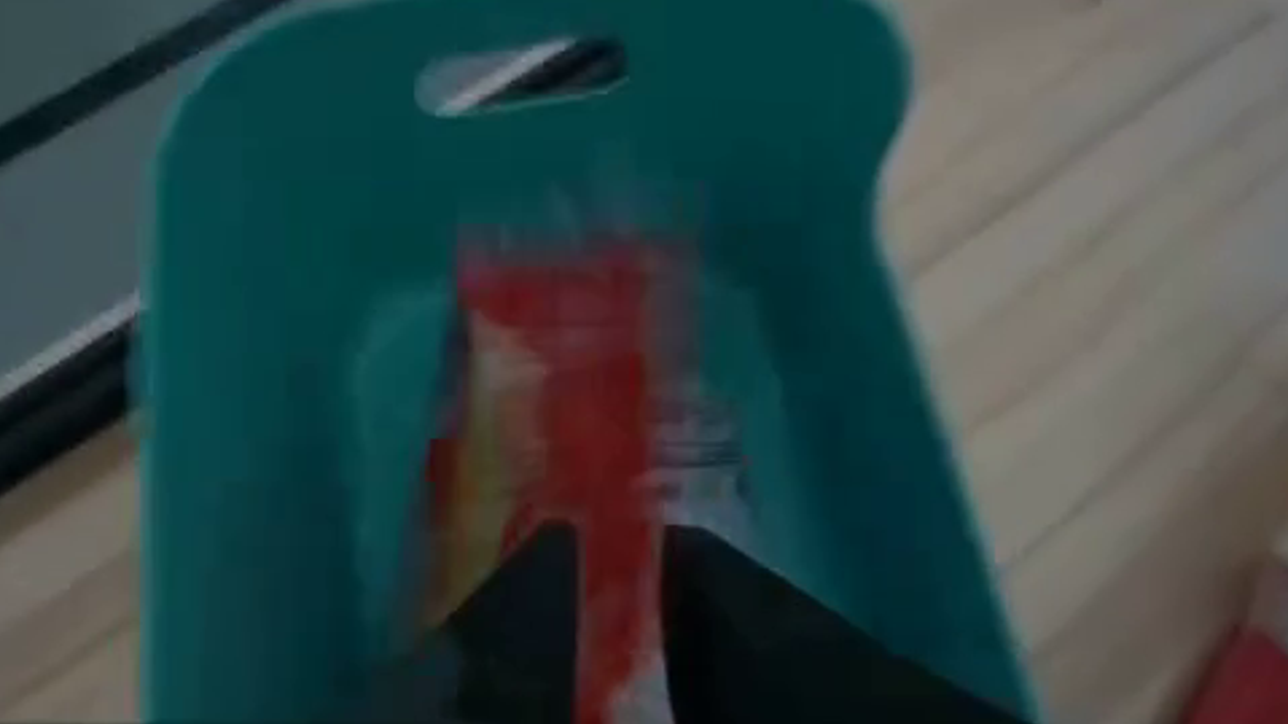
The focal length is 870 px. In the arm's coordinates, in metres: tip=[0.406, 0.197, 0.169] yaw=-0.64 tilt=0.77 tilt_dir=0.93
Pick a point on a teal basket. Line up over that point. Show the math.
Teal basket: pixel (324, 187)
Where the gripper would land: (585, 702)
Gap right in the image ≈ -0.072 m
Gap up in the image ≈ 0.128 m
Image right, in the arm's axes = (cos(yaw), sin(yaw)) = (cos(-0.64), sin(-0.64)) = (0.802, -0.597)
Image up, in the arm's axes = (-sin(yaw), cos(yaw)) = (0.597, 0.802)
Move = gap right × image right + gap up × image up = -0.072 × (0.802, -0.597) + 0.128 × (0.597, 0.802) = (0.019, 0.146) m
Goal = tip + move = (0.406, 0.197) + (0.019, 0.146) = (0.425, 0.343) m
Distance to move = √(0.019² + 0.146²) = 0.147 m
Lined up before the move (within 0.02 m)? 0.147 ≥ 0.02, so no
